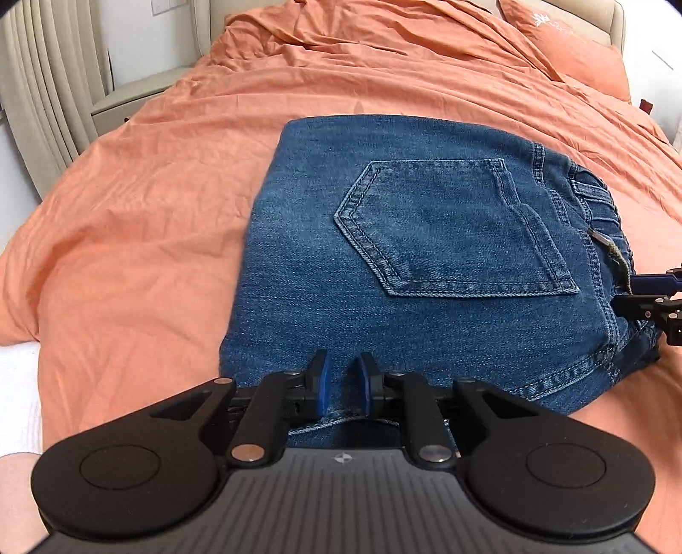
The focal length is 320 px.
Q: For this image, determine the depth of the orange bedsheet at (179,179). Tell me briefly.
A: Roughly 23.5 cm from the viewpoint.
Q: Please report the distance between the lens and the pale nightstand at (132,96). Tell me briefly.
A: 79.1 cm from the camera.
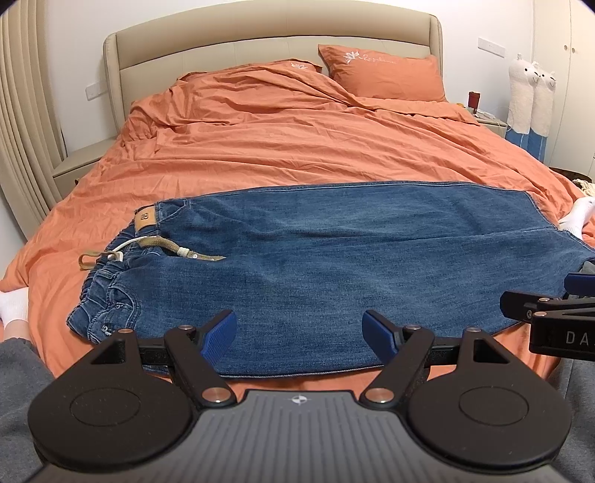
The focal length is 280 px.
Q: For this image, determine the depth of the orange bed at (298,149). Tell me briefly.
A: Roughly 70.6 cm from the viewpoint.
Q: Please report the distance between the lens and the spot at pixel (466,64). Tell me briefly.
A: 133.6 cm from the camera.
